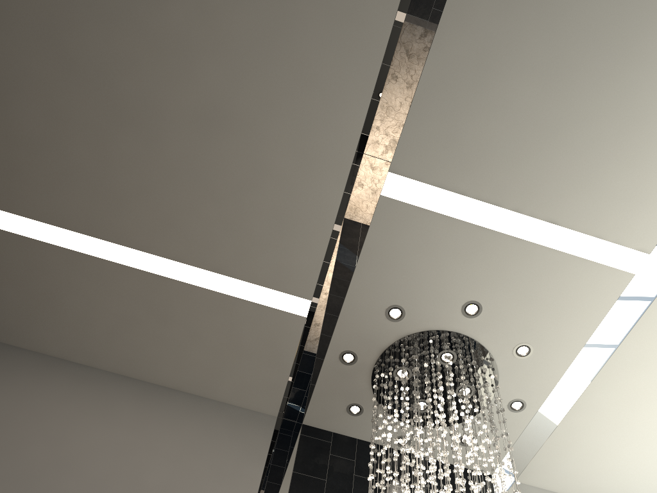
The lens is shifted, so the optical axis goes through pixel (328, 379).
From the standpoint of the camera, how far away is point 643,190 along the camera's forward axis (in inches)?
172

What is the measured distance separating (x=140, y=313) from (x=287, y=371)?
161 cm

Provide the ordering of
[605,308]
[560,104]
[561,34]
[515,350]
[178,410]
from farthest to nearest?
1. [178,410]
2. [515,350]
3. [605,308]
4. [560,104]
5. [561,34]

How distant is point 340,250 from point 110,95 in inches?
86.3

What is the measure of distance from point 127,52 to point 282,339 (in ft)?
8.98

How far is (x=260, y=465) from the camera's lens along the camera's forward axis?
5.74 meters

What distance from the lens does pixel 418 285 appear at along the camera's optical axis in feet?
16.7

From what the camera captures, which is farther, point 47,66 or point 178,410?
point 178,410

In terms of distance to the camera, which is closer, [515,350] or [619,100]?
[619,100]

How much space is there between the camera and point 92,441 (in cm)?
541

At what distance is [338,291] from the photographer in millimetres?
5227

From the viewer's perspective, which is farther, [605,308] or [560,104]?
[605,308]

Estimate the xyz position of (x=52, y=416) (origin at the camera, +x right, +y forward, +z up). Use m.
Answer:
(-2.74, 5.51, -0.37)

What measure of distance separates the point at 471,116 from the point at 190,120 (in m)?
2.19

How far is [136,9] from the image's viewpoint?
3956 mm

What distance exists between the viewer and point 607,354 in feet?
17.6

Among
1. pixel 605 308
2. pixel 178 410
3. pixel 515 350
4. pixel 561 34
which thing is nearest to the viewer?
pixel 561 34

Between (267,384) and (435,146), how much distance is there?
2962mm

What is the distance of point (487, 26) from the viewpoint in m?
3.81

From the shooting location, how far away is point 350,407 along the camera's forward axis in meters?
6.12

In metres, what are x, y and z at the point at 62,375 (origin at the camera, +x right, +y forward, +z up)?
(-2.85, 5.94, 0.04)

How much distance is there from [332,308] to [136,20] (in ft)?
8.98

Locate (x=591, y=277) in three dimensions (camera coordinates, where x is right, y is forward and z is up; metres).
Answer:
(2.32, 4.88, 0.90)
